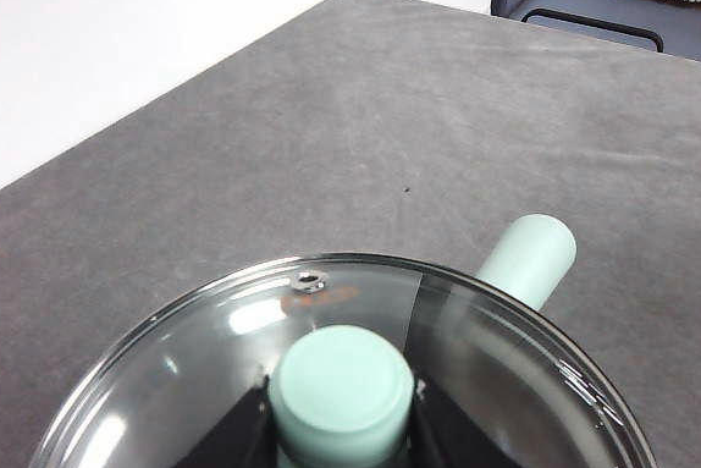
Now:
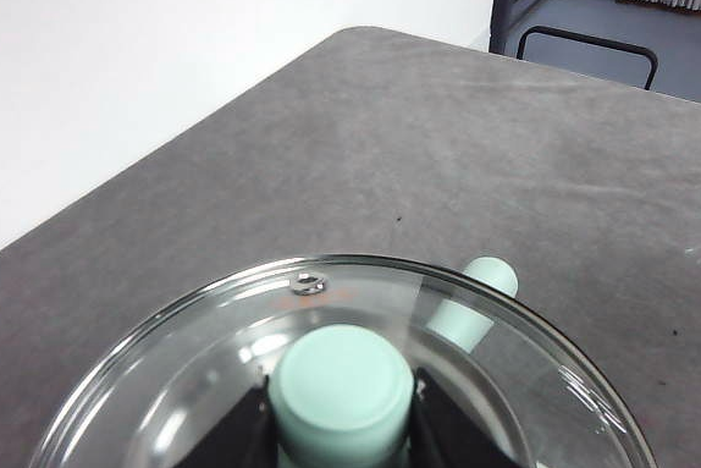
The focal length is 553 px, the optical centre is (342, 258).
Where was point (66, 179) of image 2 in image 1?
[20, 143]
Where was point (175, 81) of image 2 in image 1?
[149, 36]
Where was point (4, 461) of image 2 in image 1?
out of view
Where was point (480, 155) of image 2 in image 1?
[496, 122]
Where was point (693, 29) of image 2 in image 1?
[690, 21]
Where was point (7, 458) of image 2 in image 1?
out of view
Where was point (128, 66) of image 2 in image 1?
[93, 14]
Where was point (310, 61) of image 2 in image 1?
[303, 25]
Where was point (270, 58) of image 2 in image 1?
[258, 18]
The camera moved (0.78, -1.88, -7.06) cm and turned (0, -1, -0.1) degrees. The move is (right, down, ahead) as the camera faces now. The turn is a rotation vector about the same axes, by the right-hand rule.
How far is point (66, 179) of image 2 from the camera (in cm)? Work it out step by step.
Same point in image 1: (20, 143)
Lens distortion: small
Corrected for the turn = (20, 143) rotated by (0, 1, 0.1) degrees = (33, 144)
Shift in y = 144 − 179 = -35 px
Pixels from centre = 144 − 258 = -114 px
Depth = (focal length × move down − pixels from centre × move ahead) ÷ shift = (553 × (-1.88) − (-114) × (-7.06)) ÷ (-35) = (-1039.64 − 804.84) ÷ (-35) = -1844.48 ÷ (-35) = 52.7 cm
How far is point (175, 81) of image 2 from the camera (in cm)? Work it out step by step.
Same point in image 1: (149, 36)
Lens distortion: small
Corrected for the turn = (149, 36) rotated by (0, 1, 0.1) degrees = (160, 37)
Shift in y = 37 − 81 = -44 px
Pixels from centre = 37 − 258 = -221 px
Depth = (focal length × move down − pixels from centre × move ahead) ÷ shift = (553 × (-1.88) − (-221) × (-7.06)) ÷ (-44) = (-1039.64 − 1560.26) ÷ (-44) = -2599.9 ÷ (-44) = 59.1 cm
